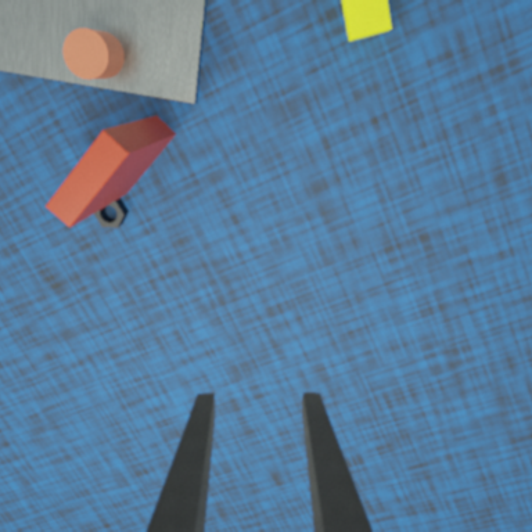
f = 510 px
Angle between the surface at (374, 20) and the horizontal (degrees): 0 degrees
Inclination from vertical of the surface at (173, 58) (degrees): 90 degrees
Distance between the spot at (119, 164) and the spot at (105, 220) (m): 0.138 meters
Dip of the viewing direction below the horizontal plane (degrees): 68 degrees
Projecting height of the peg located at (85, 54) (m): 0.032 meters
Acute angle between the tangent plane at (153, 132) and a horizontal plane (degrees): 90 degrees
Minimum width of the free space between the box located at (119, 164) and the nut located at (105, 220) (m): 0.008 meters
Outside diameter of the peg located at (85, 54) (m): 0.037 meters
